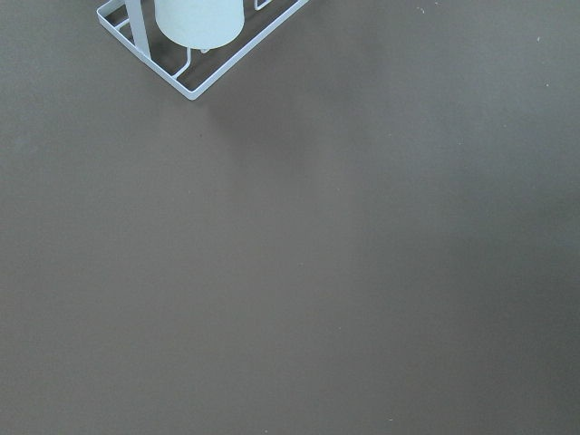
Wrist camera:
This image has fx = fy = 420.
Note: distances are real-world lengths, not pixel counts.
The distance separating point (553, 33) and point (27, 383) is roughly 0.71 m.
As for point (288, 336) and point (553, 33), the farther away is point (553, 33).
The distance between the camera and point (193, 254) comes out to 0.38 m.
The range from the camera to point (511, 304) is 0.43 m.
